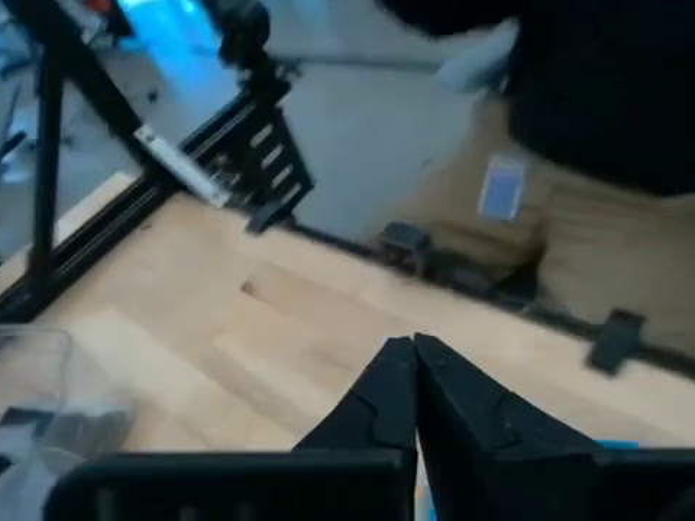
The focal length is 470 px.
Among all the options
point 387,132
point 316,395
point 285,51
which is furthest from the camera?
point 285,51

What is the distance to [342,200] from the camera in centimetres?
188.4

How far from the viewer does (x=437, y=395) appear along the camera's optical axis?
8.0 cm

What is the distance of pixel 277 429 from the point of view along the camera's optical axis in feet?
1.310

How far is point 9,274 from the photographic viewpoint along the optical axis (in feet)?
2.111

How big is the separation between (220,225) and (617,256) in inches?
21.75

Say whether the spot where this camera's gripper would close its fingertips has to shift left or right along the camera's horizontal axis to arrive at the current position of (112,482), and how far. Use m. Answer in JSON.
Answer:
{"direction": "left", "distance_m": 0.032}

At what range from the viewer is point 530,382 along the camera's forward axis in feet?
1.176

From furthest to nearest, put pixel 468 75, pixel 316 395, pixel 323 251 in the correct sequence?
1. pixel 468 75
2. pixel 323 251
3. pixel 316 395

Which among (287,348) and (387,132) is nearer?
(287,348)

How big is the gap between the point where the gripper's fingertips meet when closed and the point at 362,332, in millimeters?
335

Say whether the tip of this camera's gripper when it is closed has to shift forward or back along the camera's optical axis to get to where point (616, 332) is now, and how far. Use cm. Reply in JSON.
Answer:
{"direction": "forward", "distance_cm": 24.6}

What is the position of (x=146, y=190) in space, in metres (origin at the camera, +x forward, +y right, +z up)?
(0.702, -0.295, 0.103)

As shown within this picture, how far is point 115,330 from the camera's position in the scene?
1.784ft

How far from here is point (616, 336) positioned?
13.91 inches

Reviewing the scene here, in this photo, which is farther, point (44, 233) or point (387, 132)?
point (387, 132)

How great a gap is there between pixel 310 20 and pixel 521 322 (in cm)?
345.4

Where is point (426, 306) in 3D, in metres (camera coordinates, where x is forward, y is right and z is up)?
(0.437, 0.074, -0.043)

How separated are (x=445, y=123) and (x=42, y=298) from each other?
5.769 ft

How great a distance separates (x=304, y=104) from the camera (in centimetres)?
252.8

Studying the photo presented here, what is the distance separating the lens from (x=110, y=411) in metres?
0.459

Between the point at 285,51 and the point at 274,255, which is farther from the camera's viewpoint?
the point at 285,51

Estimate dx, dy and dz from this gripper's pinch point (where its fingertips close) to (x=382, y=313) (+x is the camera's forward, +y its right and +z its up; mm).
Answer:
(338, 20, -30)

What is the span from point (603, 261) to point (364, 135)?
162.8 centimetres

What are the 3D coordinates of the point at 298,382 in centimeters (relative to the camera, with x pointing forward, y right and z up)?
(42.3, -4.3, -11.0)

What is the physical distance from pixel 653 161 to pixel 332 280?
48.5 cm

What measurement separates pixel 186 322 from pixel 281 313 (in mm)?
114
